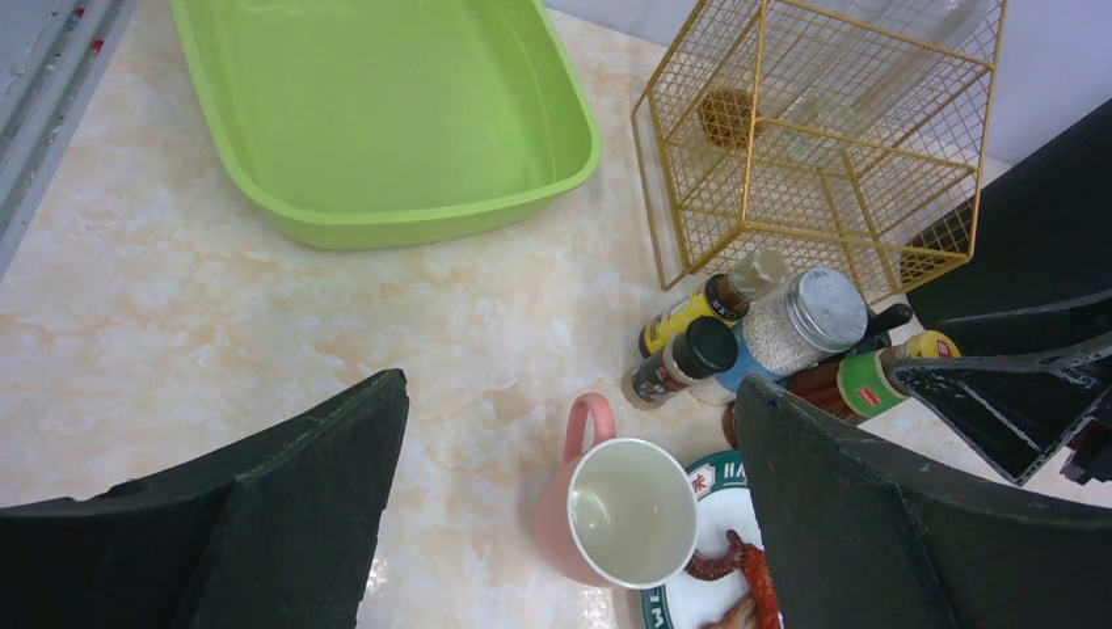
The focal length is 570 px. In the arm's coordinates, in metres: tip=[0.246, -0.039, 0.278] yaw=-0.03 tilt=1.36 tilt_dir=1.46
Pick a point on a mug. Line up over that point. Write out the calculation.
Mug: pixel (615, 530)
Spot straight below the gripper: (428, 520)
Error right in the picture ~ 0.122 m
Error up in the picture ~ -0.004 m
Picture right, in the arm's axes = (cos(yaw), sin(yaw)) = (cos(-0.03), sin(-0.03)) = (1.000, -0.030)
Picture up, in the arm's axes = (-sin(yaw), cos(yaw)) = (0.030, 1.000)
Move = error right * picture right + error up * picture up = 0.122 * (1.000, -0.030) + (-0.004) * (0.030, 1.000) = (0.122, -0.008) m
Goal = tip + move = (0.246, -0.039) + (0.122, -0.008) = (0.368, -0.047) m
Distance to move = sqrt(0.122**2 + (-0.008)**2) = 0.122 m
Lined up to begin with (within 0.02 m)? 0.122 >= 0.02, so no
